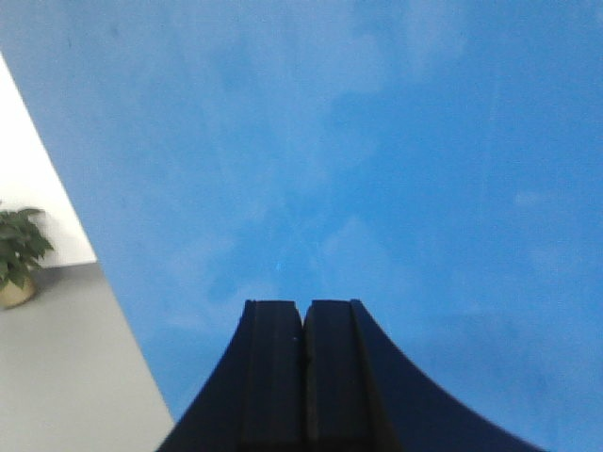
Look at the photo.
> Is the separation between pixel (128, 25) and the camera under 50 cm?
yes
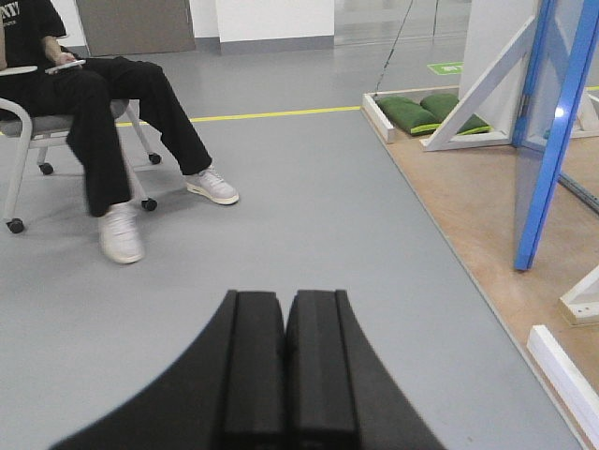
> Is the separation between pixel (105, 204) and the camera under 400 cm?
yes
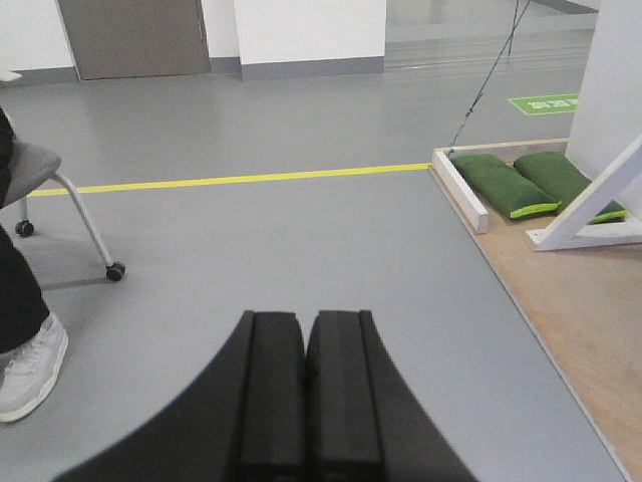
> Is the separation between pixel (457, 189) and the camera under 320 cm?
yes
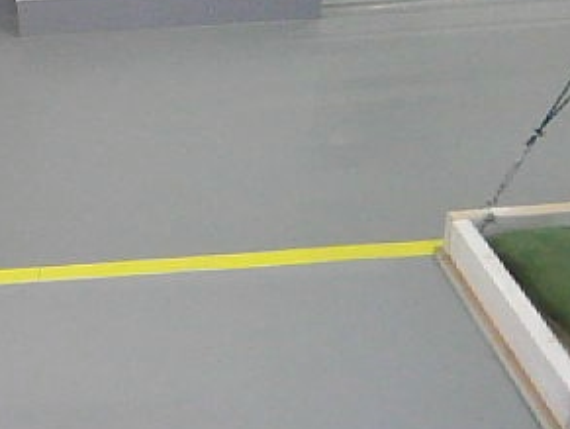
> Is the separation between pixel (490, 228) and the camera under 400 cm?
yes
